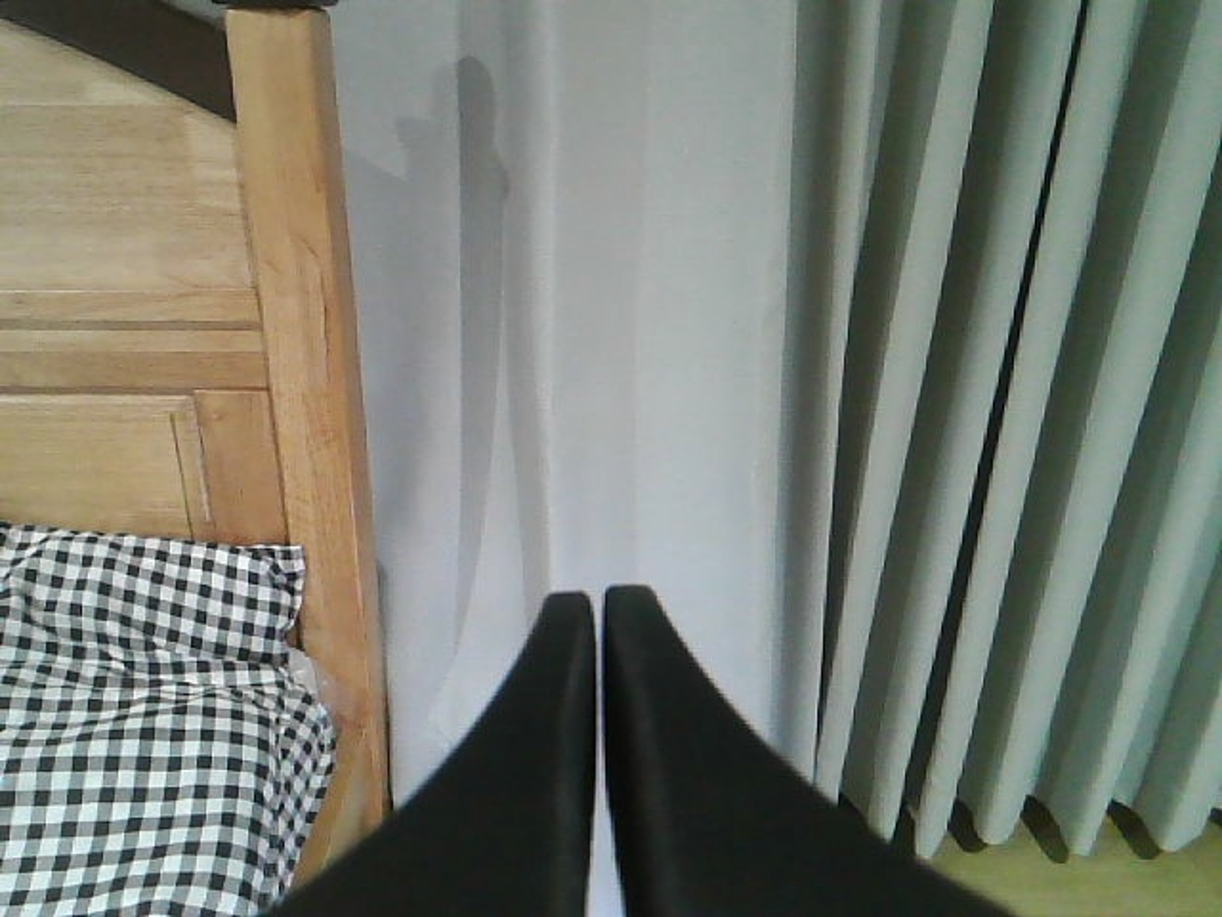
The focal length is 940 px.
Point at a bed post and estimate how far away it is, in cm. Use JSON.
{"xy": [281, 65], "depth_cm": 68.8}
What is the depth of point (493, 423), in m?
0.93
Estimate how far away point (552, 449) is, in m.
0.86
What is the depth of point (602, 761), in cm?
10.9
